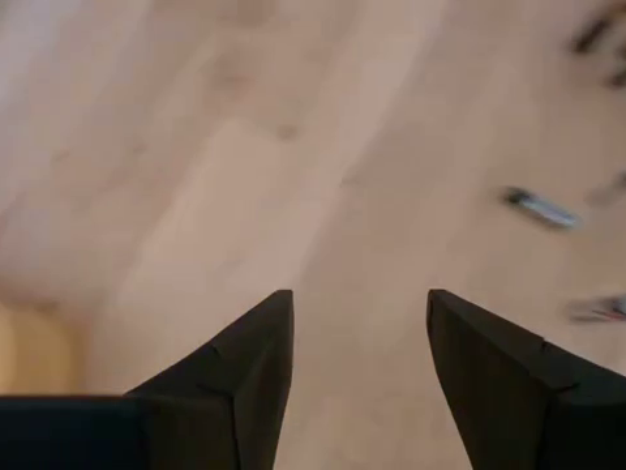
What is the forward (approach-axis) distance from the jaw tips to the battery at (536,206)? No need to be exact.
Approximately 6 in.
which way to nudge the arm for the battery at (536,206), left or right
Right.
